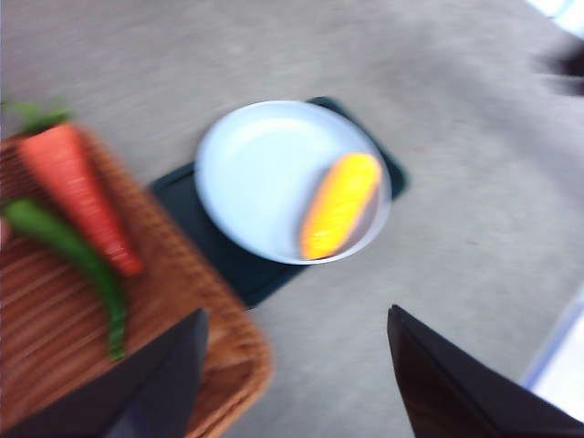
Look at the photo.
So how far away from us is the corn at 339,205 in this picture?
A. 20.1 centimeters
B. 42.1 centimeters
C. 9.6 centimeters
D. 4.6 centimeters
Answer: B
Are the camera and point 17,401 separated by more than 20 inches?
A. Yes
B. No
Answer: B
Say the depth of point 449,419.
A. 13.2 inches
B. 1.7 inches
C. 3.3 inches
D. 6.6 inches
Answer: C
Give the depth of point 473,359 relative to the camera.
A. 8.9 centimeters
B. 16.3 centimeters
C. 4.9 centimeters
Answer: A
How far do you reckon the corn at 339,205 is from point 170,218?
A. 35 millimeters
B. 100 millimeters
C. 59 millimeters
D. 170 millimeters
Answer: D
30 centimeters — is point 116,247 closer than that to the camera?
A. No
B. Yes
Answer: A
